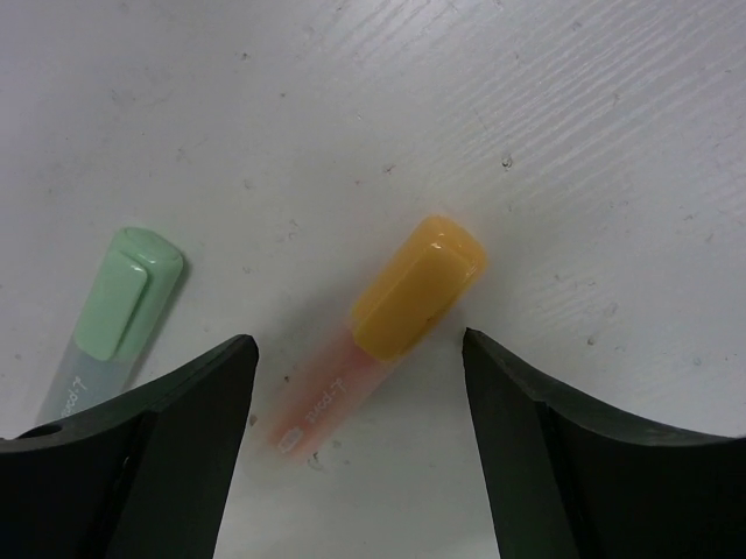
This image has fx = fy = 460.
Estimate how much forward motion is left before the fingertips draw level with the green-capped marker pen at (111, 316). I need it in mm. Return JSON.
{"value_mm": 9}

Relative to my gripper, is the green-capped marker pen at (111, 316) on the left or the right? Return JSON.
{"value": "left"}

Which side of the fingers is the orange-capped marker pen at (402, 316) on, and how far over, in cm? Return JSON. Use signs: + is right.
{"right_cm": 1.3}

